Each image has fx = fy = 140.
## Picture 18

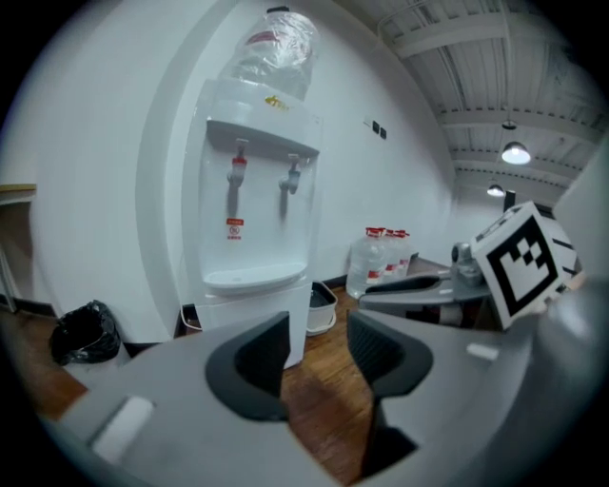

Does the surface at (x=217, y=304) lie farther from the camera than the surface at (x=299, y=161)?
no
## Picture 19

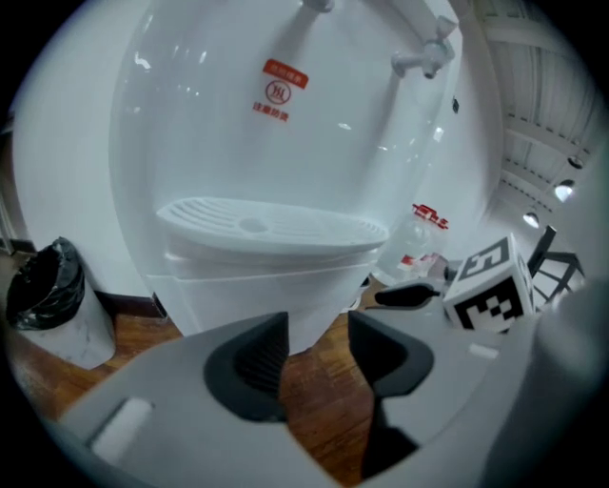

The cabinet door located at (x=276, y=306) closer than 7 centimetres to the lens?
no
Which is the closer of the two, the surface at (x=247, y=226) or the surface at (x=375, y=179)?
the surface at (x=247, y=226)
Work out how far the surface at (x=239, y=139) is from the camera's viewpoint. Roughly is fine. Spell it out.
eight centimetres
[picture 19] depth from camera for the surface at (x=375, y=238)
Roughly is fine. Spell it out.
fifteen centimetres
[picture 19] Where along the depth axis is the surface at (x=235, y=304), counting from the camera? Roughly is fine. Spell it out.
thirteen centimetres
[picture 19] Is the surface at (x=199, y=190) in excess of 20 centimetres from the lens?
no
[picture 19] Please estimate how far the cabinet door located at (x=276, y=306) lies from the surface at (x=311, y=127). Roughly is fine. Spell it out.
nineteen centimetres
